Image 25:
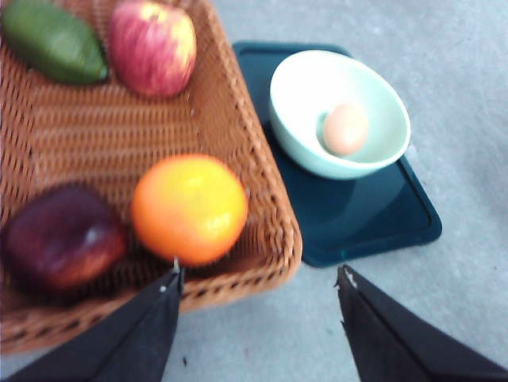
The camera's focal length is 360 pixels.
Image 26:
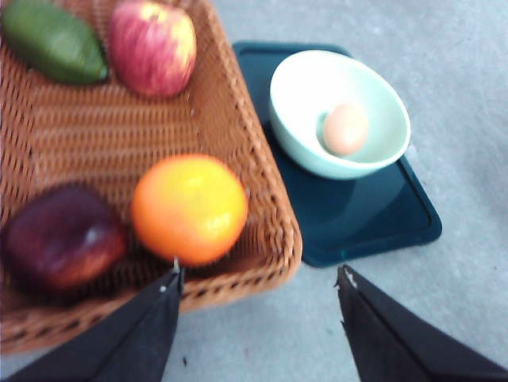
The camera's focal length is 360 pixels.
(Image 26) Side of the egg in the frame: right.
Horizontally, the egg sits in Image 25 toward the right.
